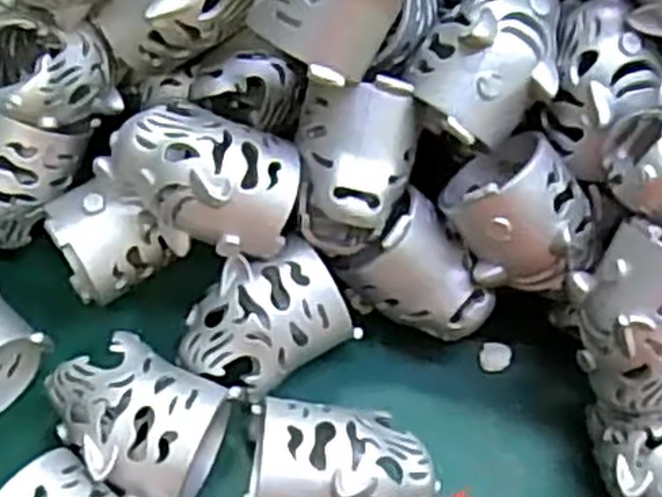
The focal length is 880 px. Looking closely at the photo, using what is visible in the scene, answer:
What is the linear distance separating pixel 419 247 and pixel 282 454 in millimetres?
77

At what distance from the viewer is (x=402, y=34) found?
27.1 cm

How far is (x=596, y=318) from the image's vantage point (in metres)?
0.263

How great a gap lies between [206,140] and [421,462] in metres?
0.112

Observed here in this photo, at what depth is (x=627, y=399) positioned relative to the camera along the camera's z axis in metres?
0.265

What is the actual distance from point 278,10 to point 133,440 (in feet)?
0.416

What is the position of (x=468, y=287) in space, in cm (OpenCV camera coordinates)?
(4.3, 1.2, 28.0)

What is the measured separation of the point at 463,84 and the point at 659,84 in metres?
0.063

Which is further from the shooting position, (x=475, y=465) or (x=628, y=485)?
(x=475, y=465)

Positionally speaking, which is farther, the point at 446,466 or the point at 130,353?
the point at 446,466

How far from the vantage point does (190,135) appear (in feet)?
0.824

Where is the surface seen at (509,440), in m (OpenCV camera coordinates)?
(0.058, 0.062, 0.292)

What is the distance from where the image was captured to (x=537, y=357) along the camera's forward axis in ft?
0.999

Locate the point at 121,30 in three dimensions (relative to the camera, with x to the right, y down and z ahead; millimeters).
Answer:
(-65, -68, 268)

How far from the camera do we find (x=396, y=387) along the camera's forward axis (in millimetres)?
297

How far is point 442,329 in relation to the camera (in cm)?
28.3

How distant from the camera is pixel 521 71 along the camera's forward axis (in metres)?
0.263

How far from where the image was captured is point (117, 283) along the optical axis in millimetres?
276

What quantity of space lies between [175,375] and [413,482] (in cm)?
7.5

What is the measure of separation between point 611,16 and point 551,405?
0.410ft
